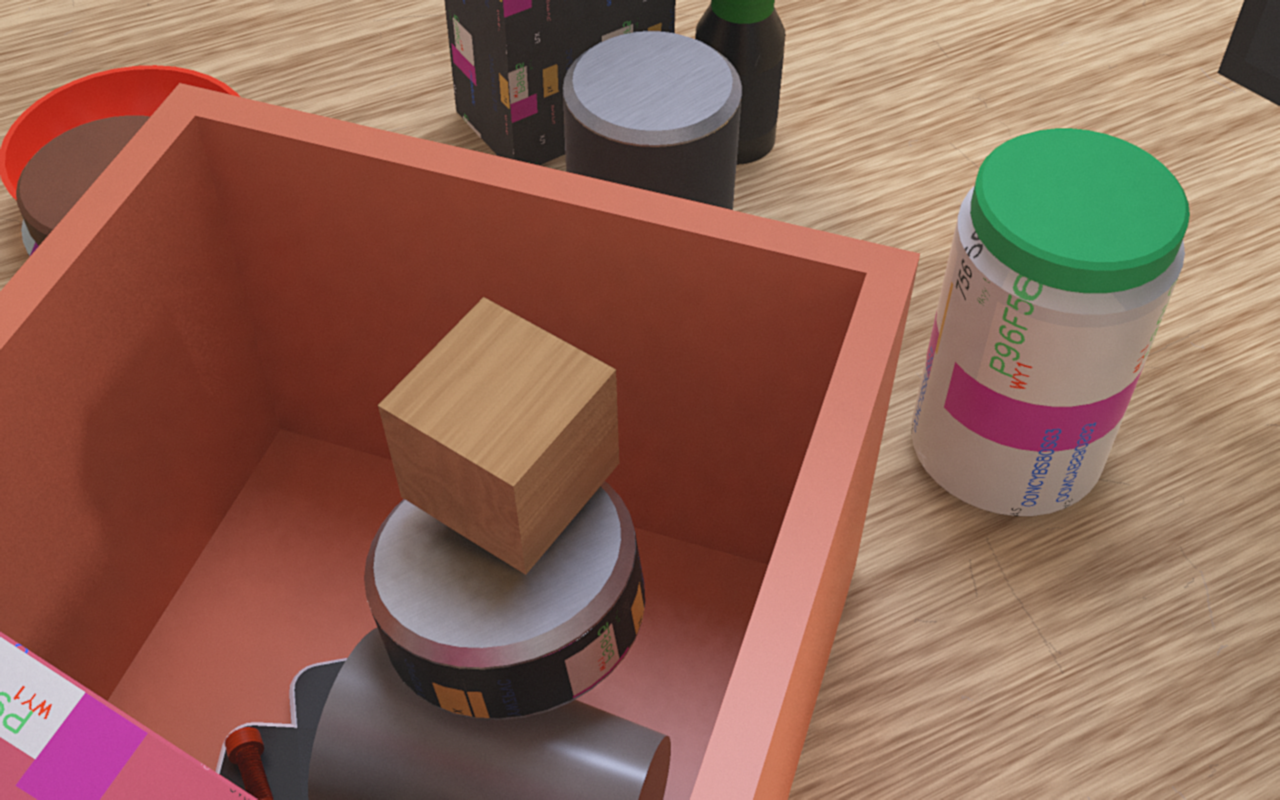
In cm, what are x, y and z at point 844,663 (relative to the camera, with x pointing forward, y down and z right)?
(56.8, 9.9, 7.7)

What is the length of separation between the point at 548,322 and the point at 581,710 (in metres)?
0.14

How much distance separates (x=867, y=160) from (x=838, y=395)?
0.35 metres

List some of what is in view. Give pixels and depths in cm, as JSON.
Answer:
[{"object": "bolt", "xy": [249, 761], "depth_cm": 51.6}, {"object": "jar", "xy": [1046, 317], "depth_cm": 52.2}]

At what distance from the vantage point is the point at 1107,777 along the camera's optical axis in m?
0.54

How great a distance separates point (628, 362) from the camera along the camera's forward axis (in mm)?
531

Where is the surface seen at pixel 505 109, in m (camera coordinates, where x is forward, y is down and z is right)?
(0.720, -0.139, -0.064)

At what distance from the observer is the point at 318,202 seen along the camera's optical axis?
522 mm

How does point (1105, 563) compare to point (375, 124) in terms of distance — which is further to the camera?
point (375, 124)

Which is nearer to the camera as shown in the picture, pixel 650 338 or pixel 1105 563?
pixel 650 338

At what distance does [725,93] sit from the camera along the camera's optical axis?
615 mm

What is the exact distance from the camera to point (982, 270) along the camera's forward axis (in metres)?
0.53

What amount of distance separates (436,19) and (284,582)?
0.37m

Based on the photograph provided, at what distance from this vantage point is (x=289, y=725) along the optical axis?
537 millimetres

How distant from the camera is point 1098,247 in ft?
1.67

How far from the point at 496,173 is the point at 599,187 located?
0.113ft

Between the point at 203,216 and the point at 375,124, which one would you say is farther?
the point at 375,124

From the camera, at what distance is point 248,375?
1.953 ft
